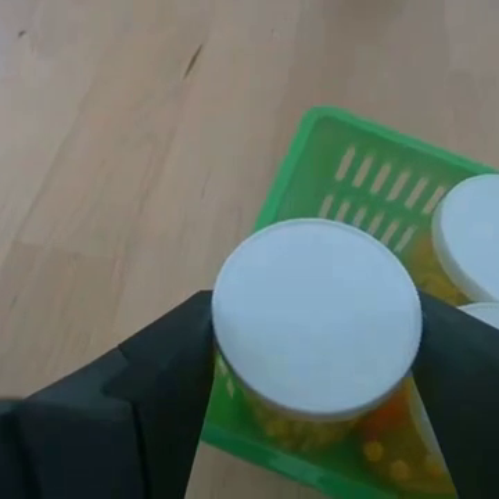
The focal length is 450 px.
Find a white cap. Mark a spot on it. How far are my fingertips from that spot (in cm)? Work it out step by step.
Where the fingertips would meet: pixel (306, 325), depth: about 10.9 cm
White cap: pixel (316, 300), depth: about 9.7 cm
Forward = object depth - fingertip depth = 9.7 - 10.9 = -1.2 cm
Right of the fingertips: about 0.1 cm
Down from the fingertips: about -0.8 cm
Distance = sqrt(forward^2 + right^2 + down^2) = sqrt((-1.2)^2 + 0.1^2 + (-0.8)^2) = 1.4 cm
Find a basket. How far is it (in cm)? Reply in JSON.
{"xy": [366, 178], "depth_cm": 16.5}
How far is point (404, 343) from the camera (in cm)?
9.2
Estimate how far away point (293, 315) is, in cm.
9.6
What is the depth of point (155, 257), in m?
0.180
